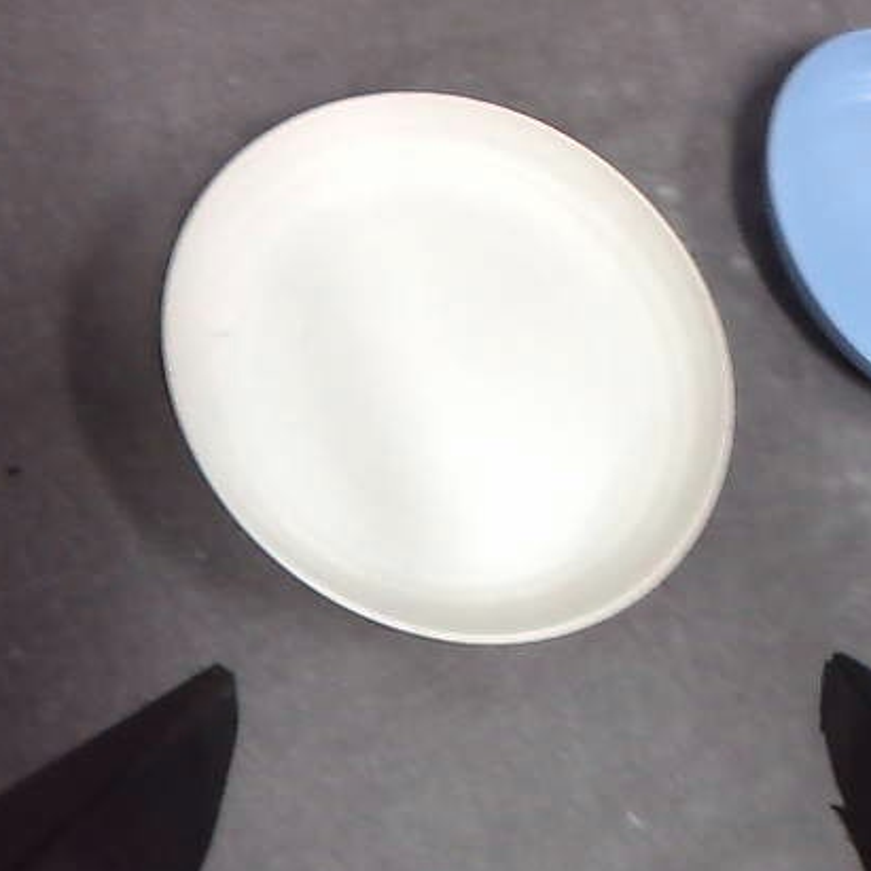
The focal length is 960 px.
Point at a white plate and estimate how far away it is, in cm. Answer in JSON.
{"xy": [448, 359], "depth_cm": 35.2}
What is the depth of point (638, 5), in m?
0.442
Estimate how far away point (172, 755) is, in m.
0.104
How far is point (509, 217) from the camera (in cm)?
37.9
